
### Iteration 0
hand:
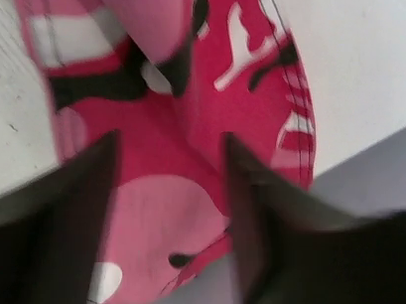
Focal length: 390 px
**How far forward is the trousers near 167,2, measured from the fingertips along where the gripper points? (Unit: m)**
Still 0.044 m.


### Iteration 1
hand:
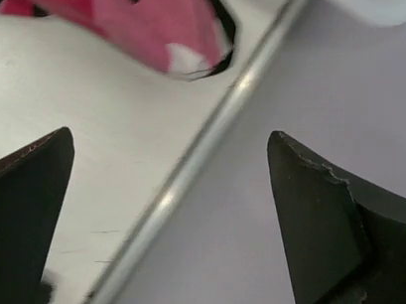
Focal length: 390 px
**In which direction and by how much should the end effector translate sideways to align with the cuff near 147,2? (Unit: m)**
Maybe 0.024 m to the left.

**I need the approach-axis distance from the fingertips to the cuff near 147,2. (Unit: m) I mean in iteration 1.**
Approximately 0.160 m.


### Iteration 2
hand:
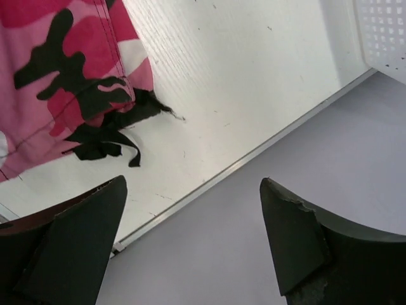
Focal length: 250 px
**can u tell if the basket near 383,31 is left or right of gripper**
My answer: right.

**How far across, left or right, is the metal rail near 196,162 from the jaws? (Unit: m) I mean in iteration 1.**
It comes to 0.015 m to the right.

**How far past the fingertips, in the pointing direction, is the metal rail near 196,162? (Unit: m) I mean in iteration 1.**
0.101 m along the approach axis.

